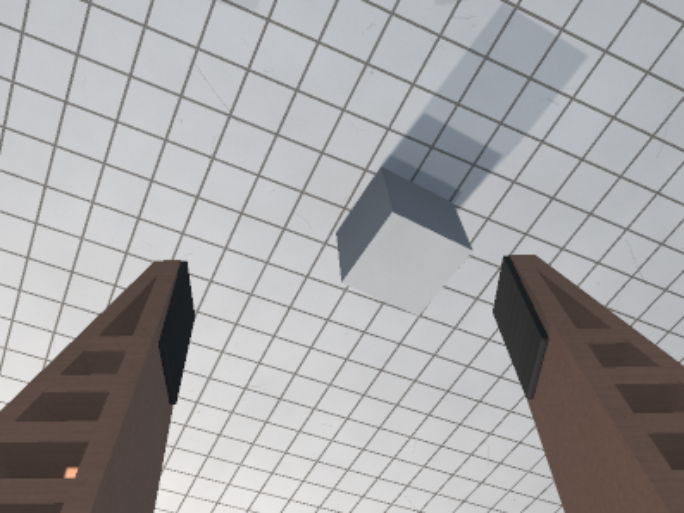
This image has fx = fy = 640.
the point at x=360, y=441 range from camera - 35.4 centimeters
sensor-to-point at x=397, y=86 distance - 24.0 centimeters
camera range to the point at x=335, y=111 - 24.3 centimeters
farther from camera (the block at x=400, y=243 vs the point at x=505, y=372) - The point at x=505, y=372
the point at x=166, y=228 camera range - 26.8 centimeters
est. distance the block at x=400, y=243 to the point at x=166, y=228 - 10.1 centimeters
